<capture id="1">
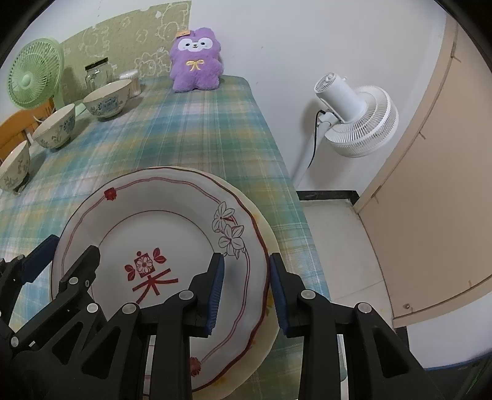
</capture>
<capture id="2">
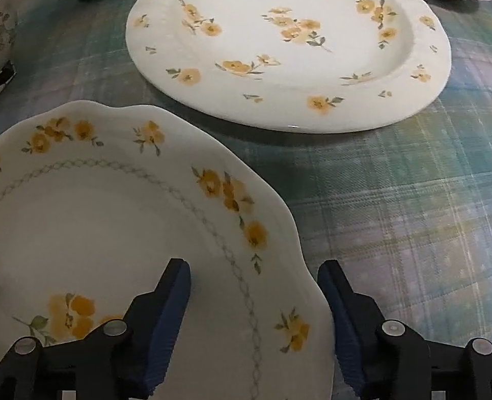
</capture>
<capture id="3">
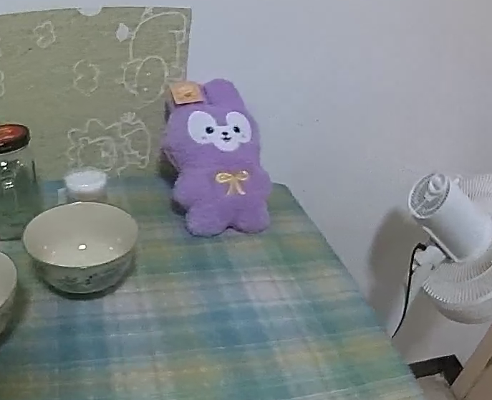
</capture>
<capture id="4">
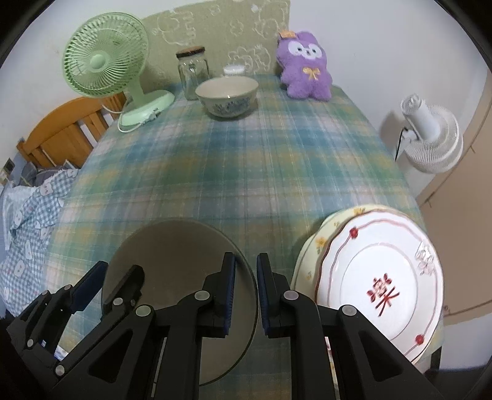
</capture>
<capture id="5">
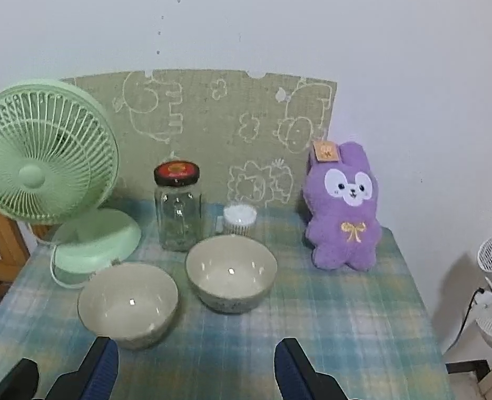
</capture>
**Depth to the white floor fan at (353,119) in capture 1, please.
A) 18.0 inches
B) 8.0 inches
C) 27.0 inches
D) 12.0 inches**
A)

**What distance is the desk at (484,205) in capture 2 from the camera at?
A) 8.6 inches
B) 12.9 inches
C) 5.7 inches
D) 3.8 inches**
C)

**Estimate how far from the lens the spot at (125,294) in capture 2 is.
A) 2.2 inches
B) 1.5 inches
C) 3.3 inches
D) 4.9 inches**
D)

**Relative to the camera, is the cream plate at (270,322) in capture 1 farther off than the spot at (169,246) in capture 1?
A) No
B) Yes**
A)

